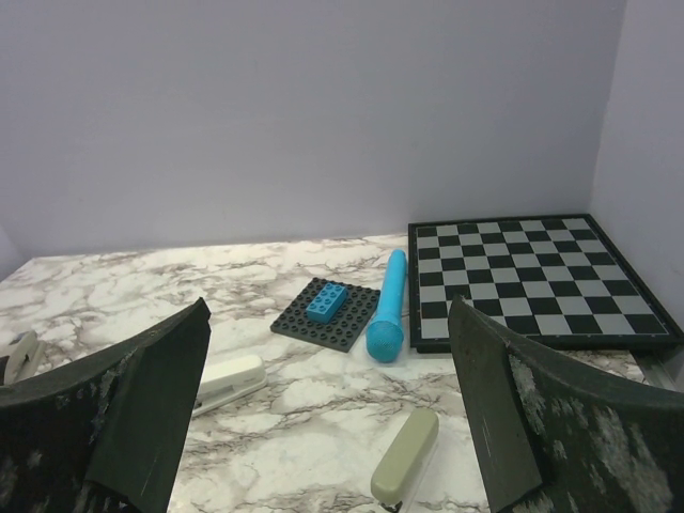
Length of the straight line joining the spot at pixel [504, 260] and the spot at pixel [554, 357]?
a) 110.8 cm b) 59.0 cm
b) 59.0 cm

Looking at this photo, what's the depth of the spot at pixel [655, 45]?
a) 19.4 cm b) 52.0 cm c) 31.8 cm
b) 52.0 cm

Is the spot at pixel [504, 260] or the spot at pixel [554, 357] the nearer one?
a) the spot at pixel [554, 357] b) the spot at pixel [504, 260]
a) the spot at pixel [554, 357]

